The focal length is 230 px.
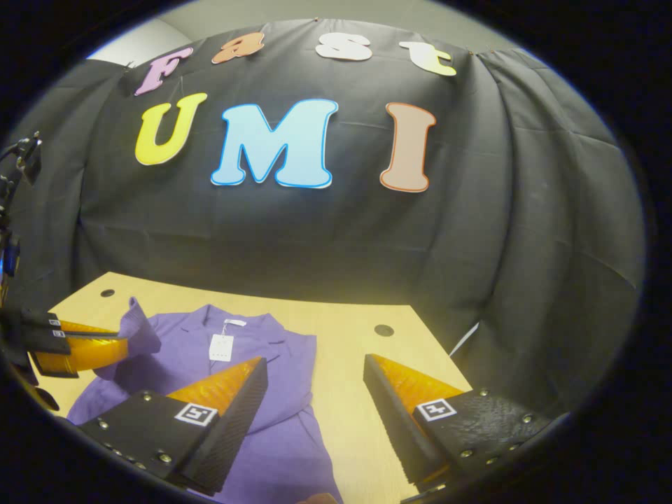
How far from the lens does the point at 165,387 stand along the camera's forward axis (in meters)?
0.220

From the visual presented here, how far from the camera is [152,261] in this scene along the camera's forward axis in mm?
580

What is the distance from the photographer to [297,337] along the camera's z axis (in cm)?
45.8

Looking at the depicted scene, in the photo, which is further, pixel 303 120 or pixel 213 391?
pixel 303 120

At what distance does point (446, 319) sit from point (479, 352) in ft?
0.632

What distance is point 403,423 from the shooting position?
6.4cm

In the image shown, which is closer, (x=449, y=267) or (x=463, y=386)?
(x=463, y=386)

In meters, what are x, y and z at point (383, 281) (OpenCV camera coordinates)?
(0.140, 0.093, 0.650)

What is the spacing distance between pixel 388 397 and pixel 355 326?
0.467 m

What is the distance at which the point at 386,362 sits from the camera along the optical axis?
123 mm

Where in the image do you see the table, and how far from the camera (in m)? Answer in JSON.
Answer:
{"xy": [353, 392], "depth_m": 0.319}

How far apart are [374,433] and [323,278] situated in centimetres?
46.6

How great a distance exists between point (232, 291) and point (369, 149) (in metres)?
0.594

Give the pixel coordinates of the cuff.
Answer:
(140, 332)

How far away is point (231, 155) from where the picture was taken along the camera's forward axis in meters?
0.527

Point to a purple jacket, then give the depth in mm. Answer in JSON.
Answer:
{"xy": [276, 378], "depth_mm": 330}

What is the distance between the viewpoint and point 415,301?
26.54 inches

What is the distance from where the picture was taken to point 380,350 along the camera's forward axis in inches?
17.54

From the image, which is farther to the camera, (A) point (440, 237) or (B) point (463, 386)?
(A) point (440, 237)

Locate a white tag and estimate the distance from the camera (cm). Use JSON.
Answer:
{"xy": [221, 346], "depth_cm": 37.6}

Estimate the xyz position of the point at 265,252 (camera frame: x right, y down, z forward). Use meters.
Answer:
(-0.187, -0.002, 0.601)
